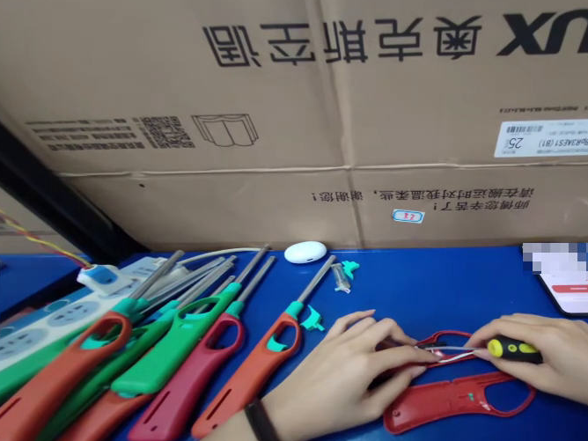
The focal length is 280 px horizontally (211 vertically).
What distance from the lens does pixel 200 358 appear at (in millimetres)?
299

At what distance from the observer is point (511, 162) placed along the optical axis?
27.2 centimetres

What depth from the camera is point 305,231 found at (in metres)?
0.450

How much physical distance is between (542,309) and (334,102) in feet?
1.225

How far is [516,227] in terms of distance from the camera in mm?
329

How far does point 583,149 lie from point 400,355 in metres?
0.343

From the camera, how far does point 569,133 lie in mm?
232

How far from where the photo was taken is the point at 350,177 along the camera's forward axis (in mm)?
357

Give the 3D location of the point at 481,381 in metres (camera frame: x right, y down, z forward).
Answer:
(0.153, 0.185, 0.192)

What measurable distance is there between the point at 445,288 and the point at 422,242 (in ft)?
0.372

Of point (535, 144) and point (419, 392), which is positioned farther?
point (535, 144)

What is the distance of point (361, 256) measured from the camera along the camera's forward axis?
422mm

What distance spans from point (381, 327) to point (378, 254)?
0.204 metres

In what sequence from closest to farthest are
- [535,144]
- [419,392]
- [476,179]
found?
1. [419,392]
2. [535,144]
3. [476,179]

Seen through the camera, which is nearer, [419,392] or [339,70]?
[419,392]

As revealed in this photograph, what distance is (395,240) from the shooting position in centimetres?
41.1

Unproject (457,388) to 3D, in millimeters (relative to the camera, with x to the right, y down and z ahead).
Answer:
(131, 189, 193)

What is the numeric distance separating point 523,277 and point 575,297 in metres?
0.065

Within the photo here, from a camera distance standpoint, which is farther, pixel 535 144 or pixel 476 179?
pixel 476 179

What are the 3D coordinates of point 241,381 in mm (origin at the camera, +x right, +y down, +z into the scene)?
(-44, 185, 262)

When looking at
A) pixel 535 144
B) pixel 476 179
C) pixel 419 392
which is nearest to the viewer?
pixel 419 392

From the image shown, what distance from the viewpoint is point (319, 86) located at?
0.299 m

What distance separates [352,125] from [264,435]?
35.1cm
